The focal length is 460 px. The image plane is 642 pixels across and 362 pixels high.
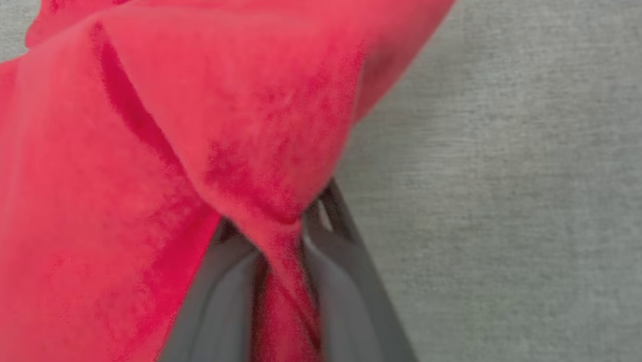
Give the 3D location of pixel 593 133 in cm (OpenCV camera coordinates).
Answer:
(9.0, -1.6, 15.7)

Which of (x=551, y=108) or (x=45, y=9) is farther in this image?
(x=45, y=9)

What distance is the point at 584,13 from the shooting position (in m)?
0.162

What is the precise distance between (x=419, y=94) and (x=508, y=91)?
0.030m

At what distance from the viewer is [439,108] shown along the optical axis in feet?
0.546

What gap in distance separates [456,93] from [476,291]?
68 millimetres

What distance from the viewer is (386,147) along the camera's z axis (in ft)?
0.552

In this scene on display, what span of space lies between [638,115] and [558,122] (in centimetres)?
2.4

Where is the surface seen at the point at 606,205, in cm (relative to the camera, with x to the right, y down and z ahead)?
(9.2, 0.8, 15.5)

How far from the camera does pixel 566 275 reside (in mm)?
156

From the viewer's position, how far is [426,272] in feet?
0.538

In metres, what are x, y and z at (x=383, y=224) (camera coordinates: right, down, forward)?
(0.022, 0.015, 0.167)

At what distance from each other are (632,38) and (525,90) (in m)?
0.038

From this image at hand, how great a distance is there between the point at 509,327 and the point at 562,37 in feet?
0.328

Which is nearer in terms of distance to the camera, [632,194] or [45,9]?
[632,194]

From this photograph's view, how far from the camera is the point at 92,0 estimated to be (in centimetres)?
18.7

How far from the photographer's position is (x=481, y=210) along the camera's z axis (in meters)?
0.162

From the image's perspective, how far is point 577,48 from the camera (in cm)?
16.1

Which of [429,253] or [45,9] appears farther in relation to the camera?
[45,9]

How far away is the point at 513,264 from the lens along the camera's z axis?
6.27 inches

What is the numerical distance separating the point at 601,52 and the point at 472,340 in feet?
0.349
